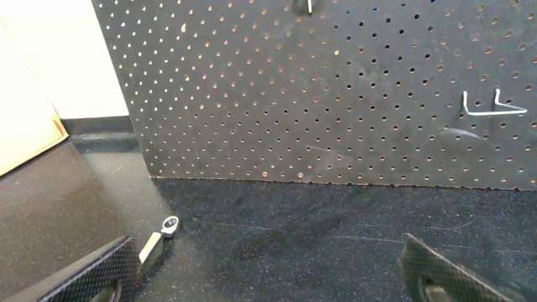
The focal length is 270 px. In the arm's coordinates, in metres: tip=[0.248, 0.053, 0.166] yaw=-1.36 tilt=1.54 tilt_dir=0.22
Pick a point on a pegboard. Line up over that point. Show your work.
Pegboard: pixel (278, 93)
Where the gripper would land: below the image
Gap right in the image ≈ -0.001 m
Gap up in the image ≈ 0.265 m
Image right, in the arm's axes = (cos(yaw), sin(yaw)) = (cos(-1.36), sin(-1.36)) = (0.209, -0.978)
Image up, in the arm's axes = (-sin(yaw), cos(yaw)) = (0.978, 0.209)
Move = gap right * image right + gap up * image up = -0.001 * (0.209, -0.978) + 0.265 * (0.978, 0.209) = (0.259, 0.056) m
Target = tip + move = (0.248, 0.053) + (0.259, 0.056) = (0.507, 0.109) m
Distance to move = sqrt(0.259^2 + 0.056^2) = 0.265 m
Lined up before the move (within 0.02 m)? 0.265 >= 0.02, so no
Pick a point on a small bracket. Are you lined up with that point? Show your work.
Small bracket: pixel (518, 110)
Where the gripper would land: below the image
Gap right in the image ≈ 0.239 m
Gap up in the image ≈ 0.207 m
Image right, in the arm's axes = (cos(yaw), sin(yaw)) = (cos(-1.36), sin(-1.36)) = (0.209, -0.978)
Image up, in the arm's axes = (-sin(yaw), cos(yaw)) = (0.978, 0.209)
Move = gap right * image right + gap up * image up = 0.239 * (0.209, -0.978) + 0.207 * (0.978, 0.209) = (0.252, -0.190) m
Target = tip + move = (0.248, 0.053) + (0.252, -0.190) = (0.500, -0.137) m
Distance to move = sqrt(0.252^2 + (-0.190)^2) = 0.316 m
Lined up (within 0.02 m)? 0.316 >= 0.02, so no
